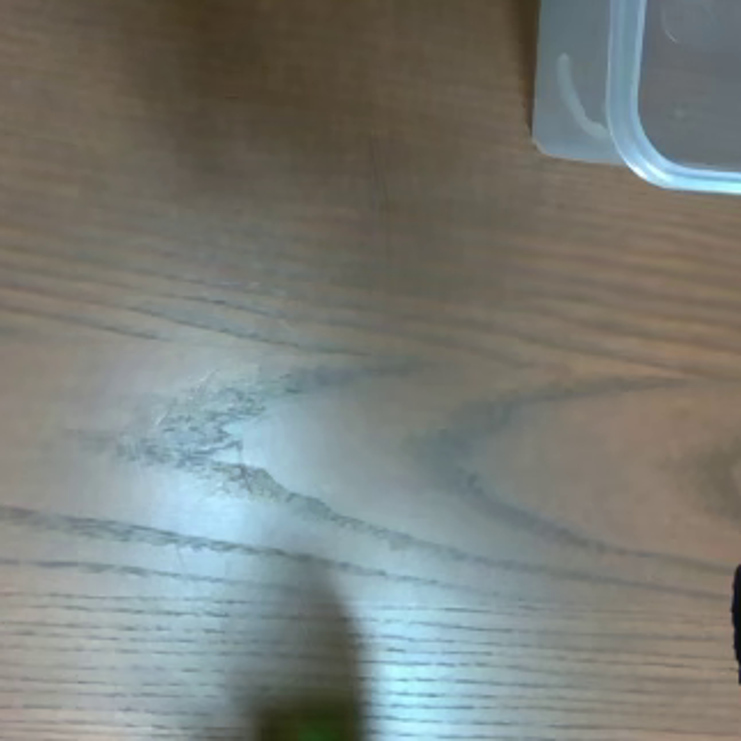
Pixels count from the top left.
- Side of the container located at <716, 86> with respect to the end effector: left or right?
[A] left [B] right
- B
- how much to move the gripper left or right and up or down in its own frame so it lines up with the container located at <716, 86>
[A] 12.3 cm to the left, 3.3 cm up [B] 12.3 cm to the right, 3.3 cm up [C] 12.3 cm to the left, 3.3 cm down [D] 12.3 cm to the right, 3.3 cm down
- B
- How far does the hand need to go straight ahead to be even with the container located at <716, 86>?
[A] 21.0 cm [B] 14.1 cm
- A
